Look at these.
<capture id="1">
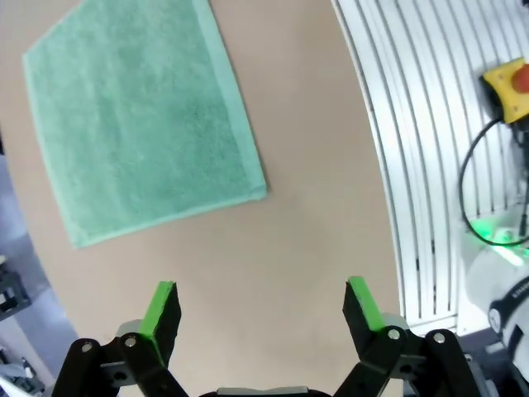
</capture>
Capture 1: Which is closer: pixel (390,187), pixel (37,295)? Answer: pixel (390,187)
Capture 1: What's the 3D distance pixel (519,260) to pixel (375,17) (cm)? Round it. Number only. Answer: 42
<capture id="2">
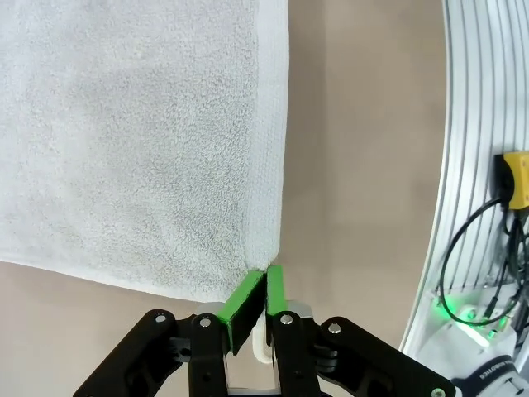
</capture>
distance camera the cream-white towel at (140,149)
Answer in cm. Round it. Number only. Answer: 18
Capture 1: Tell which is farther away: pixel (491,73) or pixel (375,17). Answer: pixel (375,17)
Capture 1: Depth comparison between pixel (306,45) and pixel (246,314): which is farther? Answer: pixel (246,314)
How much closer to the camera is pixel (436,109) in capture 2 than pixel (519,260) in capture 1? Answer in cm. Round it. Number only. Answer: 13
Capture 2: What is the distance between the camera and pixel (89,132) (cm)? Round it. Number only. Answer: 18
